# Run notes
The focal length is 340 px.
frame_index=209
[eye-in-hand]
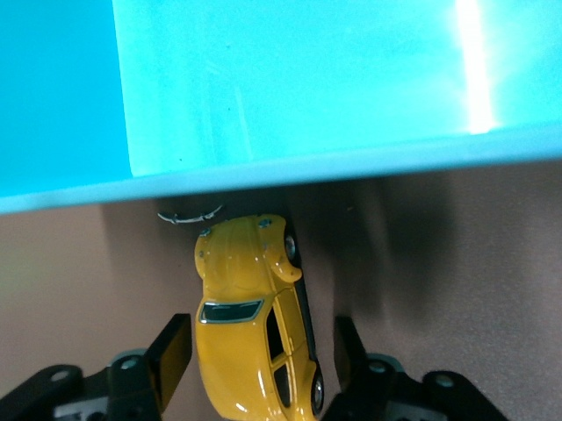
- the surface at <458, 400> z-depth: 9 cm
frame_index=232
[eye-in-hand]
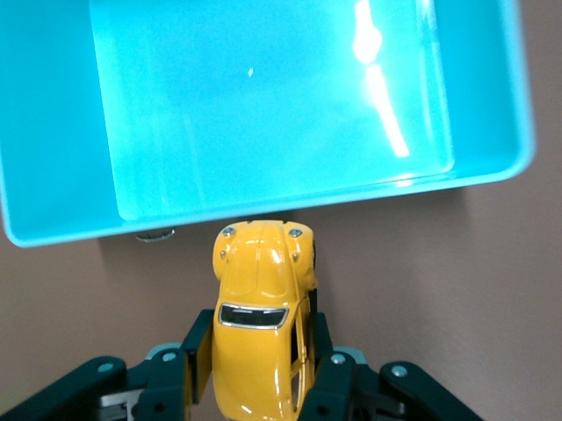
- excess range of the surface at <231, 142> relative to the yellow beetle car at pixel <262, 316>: 16 cm
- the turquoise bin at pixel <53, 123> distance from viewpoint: 27 cm
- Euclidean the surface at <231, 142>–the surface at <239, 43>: 8 cm
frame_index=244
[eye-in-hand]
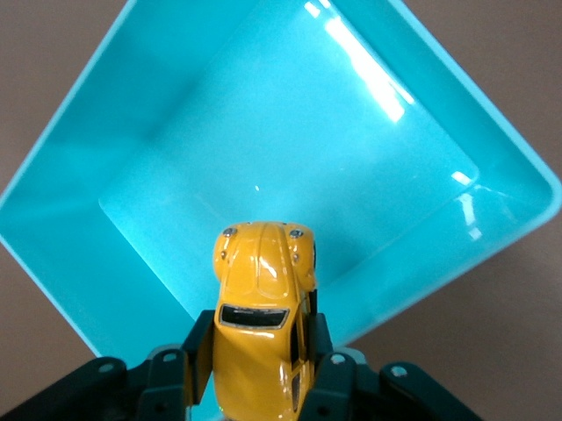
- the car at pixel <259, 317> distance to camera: 14 cm
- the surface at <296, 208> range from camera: 30 cm
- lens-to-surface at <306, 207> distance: 30 cm
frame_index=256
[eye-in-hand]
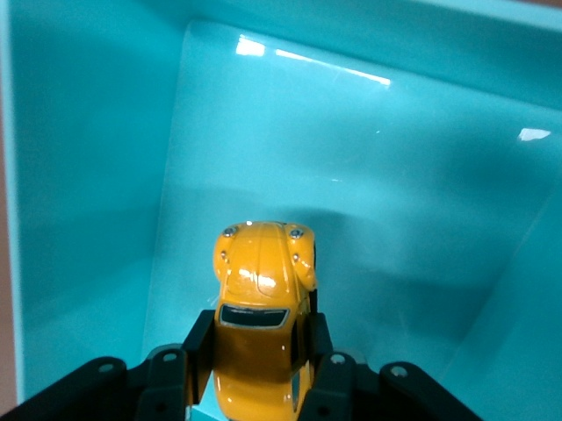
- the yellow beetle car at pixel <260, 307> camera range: 14 cm
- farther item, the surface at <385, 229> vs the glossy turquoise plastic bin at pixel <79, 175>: The surface at <385, 229>
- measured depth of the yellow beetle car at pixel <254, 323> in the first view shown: 14 cm
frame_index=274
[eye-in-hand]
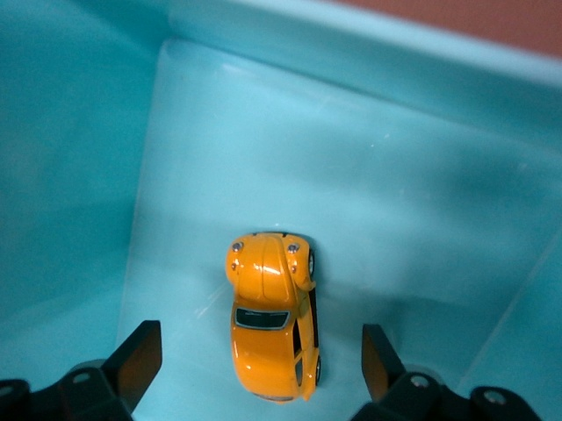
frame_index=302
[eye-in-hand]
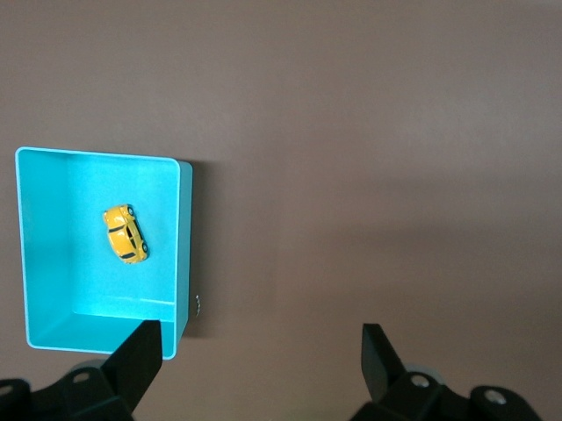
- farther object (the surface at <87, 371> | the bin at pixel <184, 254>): The bin at pixel <184, 254>
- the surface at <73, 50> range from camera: 56 cm
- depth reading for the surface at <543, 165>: 59 cm
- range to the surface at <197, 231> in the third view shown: 34 cm
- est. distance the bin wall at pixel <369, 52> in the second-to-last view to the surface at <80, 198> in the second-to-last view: 15 cm
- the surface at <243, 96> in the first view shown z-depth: 16 cm
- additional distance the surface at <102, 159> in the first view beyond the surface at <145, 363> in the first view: 6 cm
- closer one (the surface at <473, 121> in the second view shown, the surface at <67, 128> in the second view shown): The surface at <473, 121> in the second view shown
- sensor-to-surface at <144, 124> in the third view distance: 29 cm
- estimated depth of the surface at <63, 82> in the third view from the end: 13 cm
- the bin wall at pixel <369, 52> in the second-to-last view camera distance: 10 cm
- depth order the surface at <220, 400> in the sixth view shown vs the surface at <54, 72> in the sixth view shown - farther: The surface at <220, 400> in the sixth view shown
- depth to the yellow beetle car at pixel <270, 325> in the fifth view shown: 17 cm
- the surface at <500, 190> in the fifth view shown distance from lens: 16 cm
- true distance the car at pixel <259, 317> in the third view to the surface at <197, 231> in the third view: 21 cm
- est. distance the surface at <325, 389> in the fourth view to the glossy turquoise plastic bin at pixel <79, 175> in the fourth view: 14 cm
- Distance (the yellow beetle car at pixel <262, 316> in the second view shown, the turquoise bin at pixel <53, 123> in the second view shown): 25 cm
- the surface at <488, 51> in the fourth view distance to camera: 12 cm
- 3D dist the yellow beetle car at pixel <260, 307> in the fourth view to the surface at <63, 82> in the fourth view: 12 cm
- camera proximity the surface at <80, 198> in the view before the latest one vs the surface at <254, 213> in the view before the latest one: The surface at <80, 198> in the view before the latest one
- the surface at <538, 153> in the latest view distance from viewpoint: 58 cm
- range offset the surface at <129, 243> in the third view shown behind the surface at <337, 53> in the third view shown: 9 cm
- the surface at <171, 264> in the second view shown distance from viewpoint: 32 cm
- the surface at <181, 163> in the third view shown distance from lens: 32 cm
